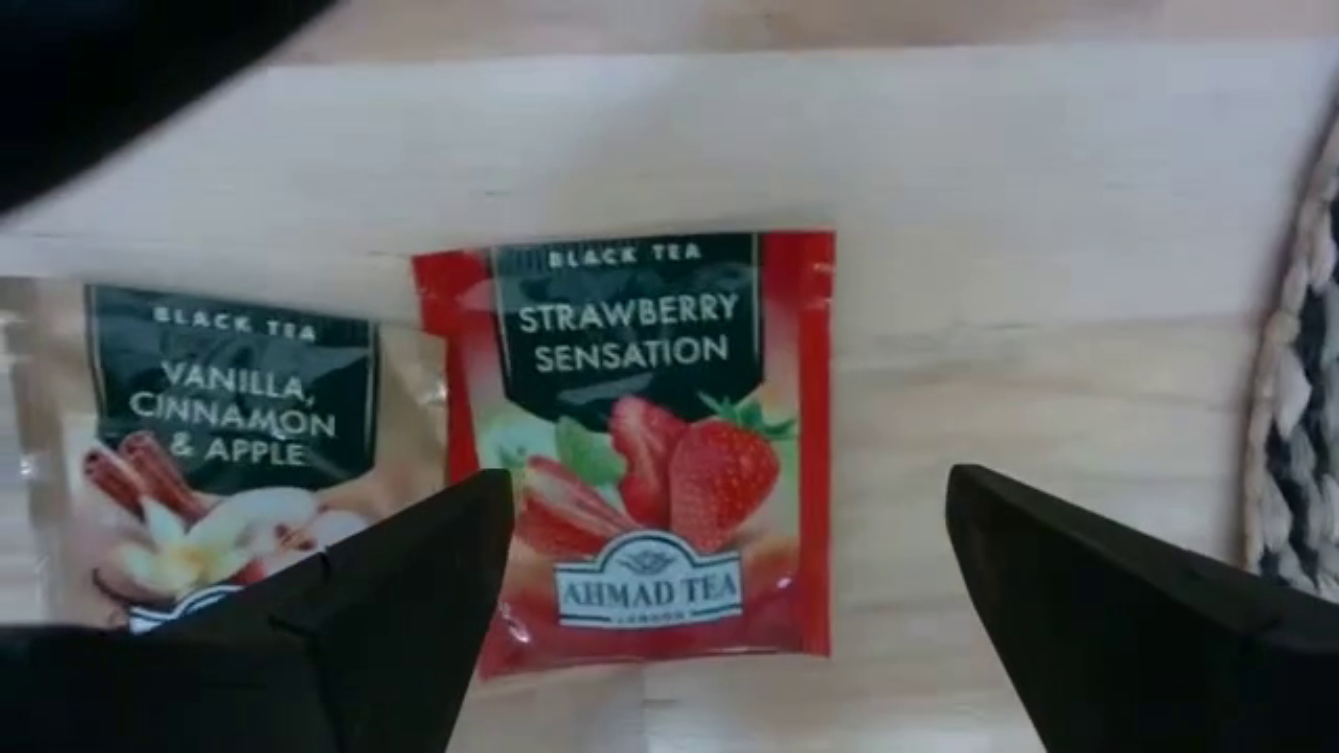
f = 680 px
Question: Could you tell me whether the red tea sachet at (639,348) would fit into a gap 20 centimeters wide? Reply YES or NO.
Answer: YES

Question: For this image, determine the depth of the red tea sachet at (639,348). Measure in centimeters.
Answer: 11.0 centimeters

